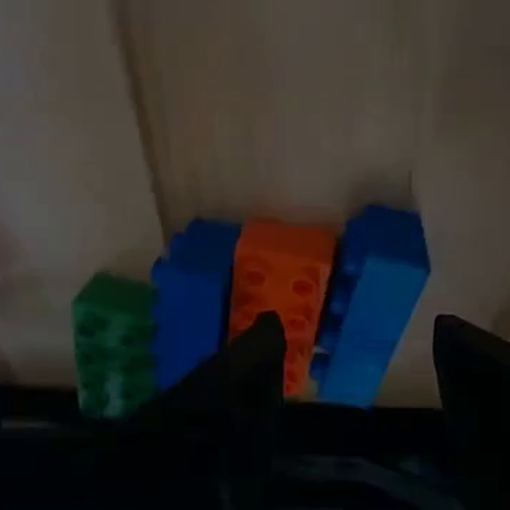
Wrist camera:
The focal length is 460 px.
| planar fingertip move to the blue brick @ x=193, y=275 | Left: 5 centimetres, up: 0 centimetres |
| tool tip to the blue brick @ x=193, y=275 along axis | 3 centimetres |
